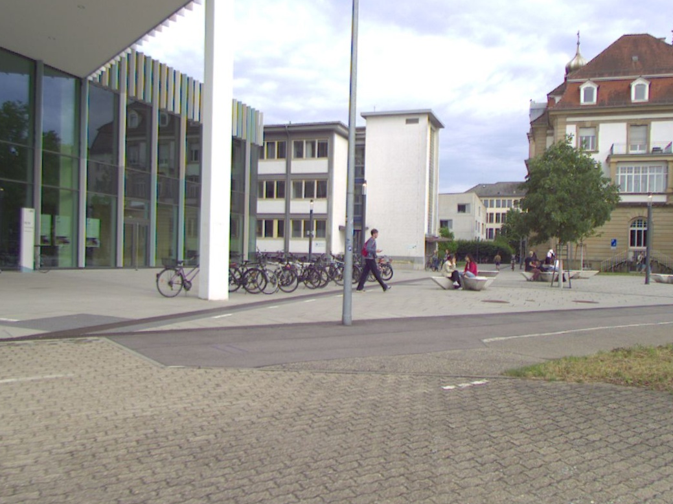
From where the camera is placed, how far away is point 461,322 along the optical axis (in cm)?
1225

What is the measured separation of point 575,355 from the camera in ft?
28.1

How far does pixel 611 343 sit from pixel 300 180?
4401cm

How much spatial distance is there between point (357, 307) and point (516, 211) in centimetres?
1406

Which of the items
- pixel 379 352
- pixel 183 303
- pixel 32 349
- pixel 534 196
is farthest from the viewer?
pixel 534 196

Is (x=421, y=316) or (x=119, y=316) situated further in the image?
(x=421, y=316)

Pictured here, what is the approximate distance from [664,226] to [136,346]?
56.7m

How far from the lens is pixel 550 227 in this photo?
82.5 ft

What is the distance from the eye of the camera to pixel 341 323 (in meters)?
11.3

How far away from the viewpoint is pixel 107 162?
94.4ft

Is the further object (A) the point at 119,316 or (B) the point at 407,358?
(A) the point at 119,316

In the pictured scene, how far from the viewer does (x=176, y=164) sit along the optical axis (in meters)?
34.1

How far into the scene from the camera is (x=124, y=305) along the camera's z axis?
13167 millimetres

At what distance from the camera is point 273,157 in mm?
54087

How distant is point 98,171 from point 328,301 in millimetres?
17059

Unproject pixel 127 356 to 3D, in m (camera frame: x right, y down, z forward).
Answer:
(-2.48, 1.20, 7.57)

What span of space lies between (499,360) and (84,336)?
18.6 ft

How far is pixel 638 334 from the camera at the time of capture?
1168 centimetres

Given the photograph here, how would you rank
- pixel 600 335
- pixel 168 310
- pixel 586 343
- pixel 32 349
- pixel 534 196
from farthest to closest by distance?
1. pixel 534 196
2. pixel 168 310
3. pixel 600 335
4. pixel 586 343
5. pixel 32 349

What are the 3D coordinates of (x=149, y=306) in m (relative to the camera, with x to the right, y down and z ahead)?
(-3.85, 1.10, 13.14)

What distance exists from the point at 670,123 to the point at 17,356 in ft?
206

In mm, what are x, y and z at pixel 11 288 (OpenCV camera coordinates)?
(-8121, 880, 15930)

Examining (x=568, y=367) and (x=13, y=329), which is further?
(x=13, y=329)
